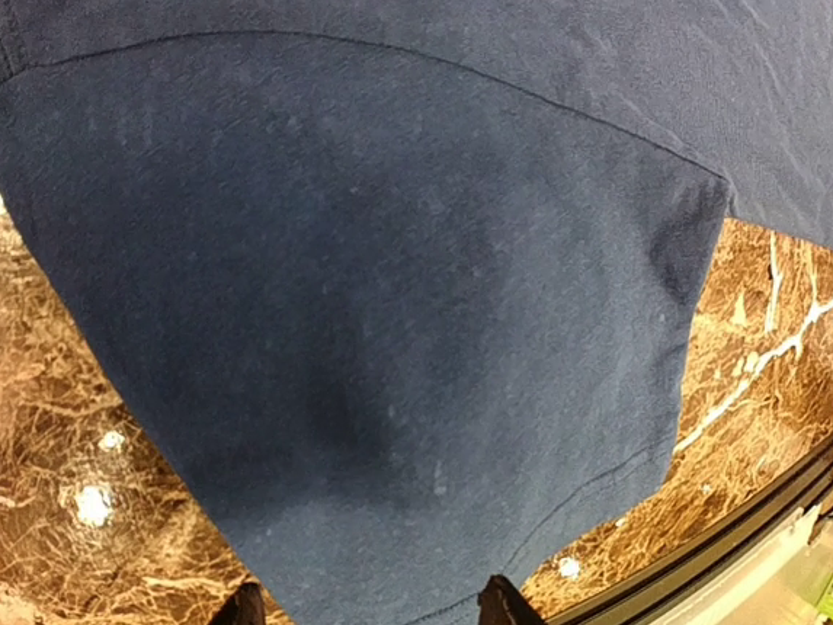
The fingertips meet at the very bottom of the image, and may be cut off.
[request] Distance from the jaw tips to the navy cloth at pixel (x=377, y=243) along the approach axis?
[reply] 5.6 cm
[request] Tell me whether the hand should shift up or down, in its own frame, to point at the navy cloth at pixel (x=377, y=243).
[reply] up
